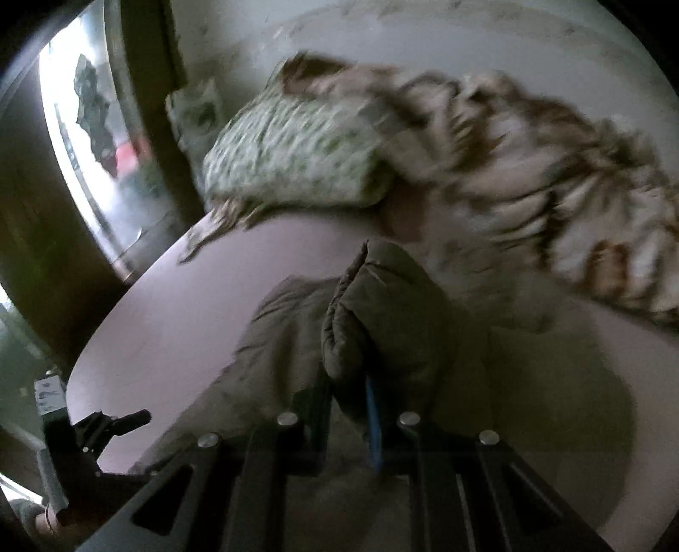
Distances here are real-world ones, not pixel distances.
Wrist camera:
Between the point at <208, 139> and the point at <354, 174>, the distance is seven hundred twenty-three millimetres.
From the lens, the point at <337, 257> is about four hundred thirty-two millimetres away.
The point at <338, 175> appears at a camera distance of three hundred ninety-six millimetres.
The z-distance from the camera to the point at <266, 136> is four hundred nineteen millimetres.
